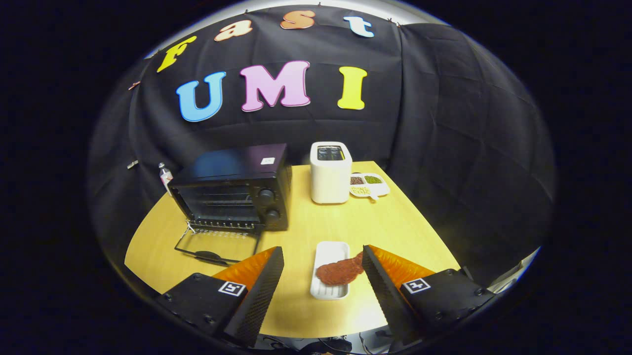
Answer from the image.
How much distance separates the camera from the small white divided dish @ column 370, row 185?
About 579 mm
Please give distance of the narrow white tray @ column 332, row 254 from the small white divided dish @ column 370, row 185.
About 346 mm
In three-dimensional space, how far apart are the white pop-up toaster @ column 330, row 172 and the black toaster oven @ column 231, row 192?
About 337 mm
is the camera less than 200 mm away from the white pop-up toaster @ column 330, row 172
No
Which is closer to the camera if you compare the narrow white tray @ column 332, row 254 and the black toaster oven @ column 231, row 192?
The narrow white tray
